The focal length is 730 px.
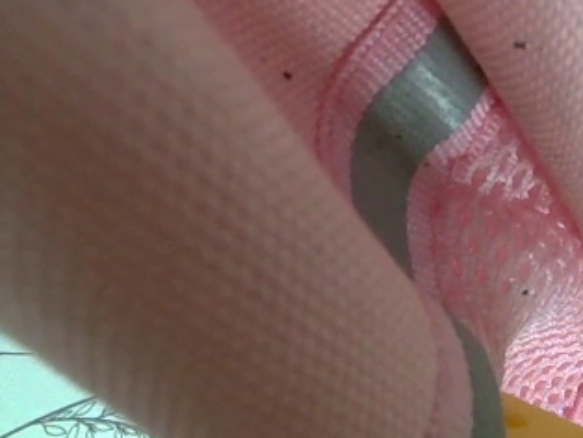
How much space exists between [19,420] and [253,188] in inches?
4.40

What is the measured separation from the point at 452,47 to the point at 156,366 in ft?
0.21

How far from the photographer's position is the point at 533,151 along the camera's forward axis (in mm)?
108

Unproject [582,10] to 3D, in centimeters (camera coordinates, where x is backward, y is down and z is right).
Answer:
(-9.0, -2.8, 3.8)

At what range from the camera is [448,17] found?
3.72 inches

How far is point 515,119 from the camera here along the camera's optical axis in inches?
4.10

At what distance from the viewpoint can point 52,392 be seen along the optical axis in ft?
0.49

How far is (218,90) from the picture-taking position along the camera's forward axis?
5.2cm

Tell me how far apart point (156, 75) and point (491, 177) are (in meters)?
0.07

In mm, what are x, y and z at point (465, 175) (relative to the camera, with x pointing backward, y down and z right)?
(-109, -7, 27)

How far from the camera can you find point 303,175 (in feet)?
0.18

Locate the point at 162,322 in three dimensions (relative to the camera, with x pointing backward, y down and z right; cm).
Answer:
(-5.1, 0.7, -0.8)

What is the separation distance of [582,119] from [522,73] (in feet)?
0.04

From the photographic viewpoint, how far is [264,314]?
0.05 metres

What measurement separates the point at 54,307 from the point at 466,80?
0.07 meters

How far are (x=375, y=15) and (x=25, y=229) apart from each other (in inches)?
2.36

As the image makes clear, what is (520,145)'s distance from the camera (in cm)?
10.7

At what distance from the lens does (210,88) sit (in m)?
0.05
